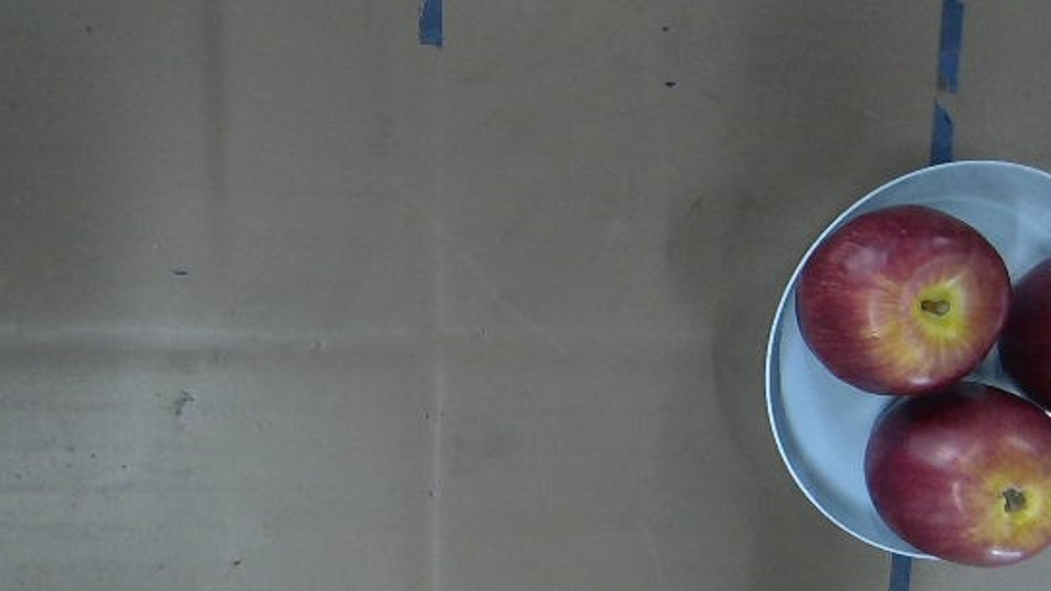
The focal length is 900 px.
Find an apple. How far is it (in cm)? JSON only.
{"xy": [902, 293], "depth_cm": 35.1}
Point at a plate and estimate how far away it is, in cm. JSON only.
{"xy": [821, 417], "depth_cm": 42.1}
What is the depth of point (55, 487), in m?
0.43
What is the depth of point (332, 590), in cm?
43.7
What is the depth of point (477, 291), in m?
0.42
